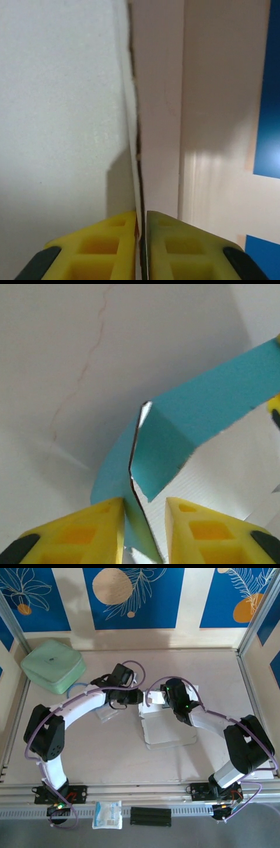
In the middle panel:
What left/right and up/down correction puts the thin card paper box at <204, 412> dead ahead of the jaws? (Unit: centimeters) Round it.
2cm right / 4cm up.
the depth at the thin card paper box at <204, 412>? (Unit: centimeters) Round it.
8cm.
